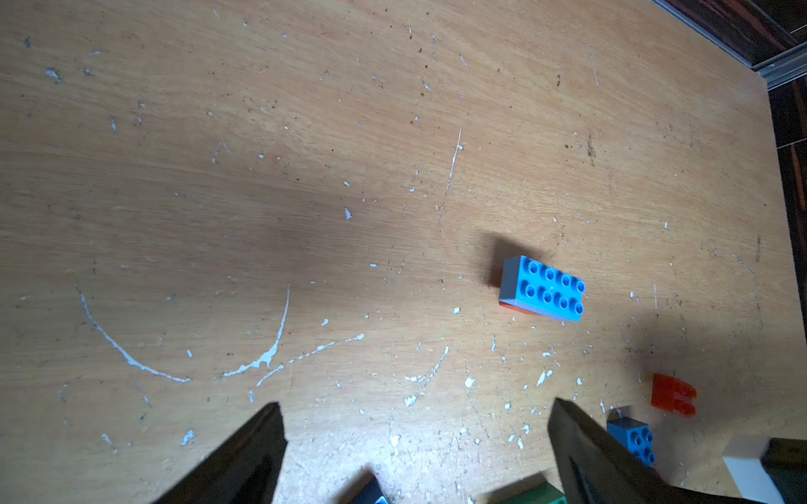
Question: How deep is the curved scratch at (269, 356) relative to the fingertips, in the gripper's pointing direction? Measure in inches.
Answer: 2.6 in

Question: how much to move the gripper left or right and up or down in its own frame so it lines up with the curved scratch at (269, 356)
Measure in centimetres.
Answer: 8.8 cm to the left; 4.3 cm down

